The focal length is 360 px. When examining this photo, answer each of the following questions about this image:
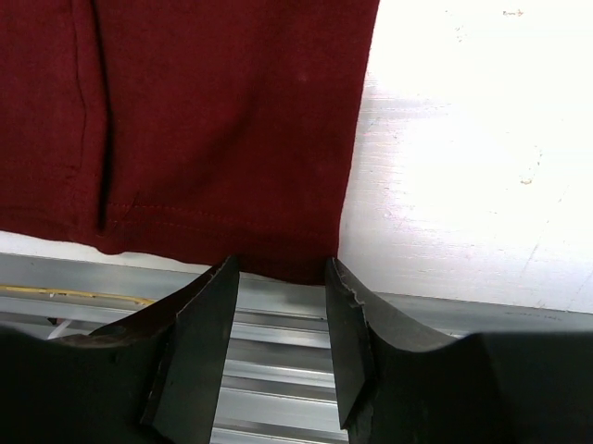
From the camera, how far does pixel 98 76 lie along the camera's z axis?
132 mm

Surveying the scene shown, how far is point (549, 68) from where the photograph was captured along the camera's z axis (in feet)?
0.38

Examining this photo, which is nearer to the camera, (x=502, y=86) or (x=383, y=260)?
(x=502, y=86)

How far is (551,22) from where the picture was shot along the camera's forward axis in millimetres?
112

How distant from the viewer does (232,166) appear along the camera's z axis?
14.1cm

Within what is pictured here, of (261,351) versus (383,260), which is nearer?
(383,260)

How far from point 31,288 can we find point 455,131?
20.4 cm

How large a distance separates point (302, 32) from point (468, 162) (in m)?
0.07

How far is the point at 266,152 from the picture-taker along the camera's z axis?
13.7 centimetres

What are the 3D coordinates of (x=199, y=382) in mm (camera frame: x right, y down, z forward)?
(-24, 39, 90)

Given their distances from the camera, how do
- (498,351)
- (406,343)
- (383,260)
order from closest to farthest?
(498,351), (406,343), (383,260)

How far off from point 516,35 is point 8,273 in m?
0.24

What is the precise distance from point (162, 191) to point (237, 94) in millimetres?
50

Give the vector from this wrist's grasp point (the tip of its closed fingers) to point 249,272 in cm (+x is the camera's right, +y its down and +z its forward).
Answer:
(-1.4, 0.3, 0.6)

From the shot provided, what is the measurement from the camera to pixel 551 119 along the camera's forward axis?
0.397 feet

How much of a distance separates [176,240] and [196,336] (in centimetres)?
7.5

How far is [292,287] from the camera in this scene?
0.521ft

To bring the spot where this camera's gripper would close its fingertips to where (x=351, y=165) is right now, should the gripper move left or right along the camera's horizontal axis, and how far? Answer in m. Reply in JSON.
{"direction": "right", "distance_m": 0.027}

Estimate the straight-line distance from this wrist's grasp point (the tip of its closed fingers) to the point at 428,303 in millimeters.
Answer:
64

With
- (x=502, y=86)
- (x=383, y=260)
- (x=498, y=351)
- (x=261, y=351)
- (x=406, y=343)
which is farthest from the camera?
(x=261, y=351)

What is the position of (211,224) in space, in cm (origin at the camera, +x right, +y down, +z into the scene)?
(-3.5, -0.1, 14.9)

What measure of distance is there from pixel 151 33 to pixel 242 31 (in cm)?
3.3

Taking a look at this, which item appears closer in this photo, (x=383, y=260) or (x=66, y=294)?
(x=383, y=260)

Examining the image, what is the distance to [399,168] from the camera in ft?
0.44

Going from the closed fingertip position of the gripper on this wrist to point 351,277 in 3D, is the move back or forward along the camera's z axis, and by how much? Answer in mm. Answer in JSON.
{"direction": "back", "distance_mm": 26}

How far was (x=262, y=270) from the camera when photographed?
0.15 meters

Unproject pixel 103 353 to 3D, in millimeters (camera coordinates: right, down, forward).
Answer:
(-24, 16, 45)
